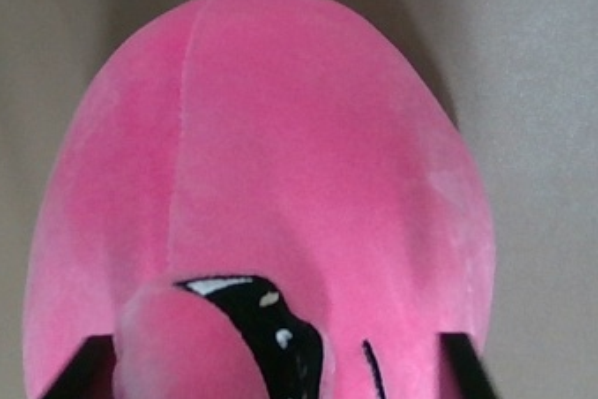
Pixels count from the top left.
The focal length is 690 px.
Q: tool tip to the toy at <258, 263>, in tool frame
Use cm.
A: left 0.4cm, up 2.6cm and back 0.8cm
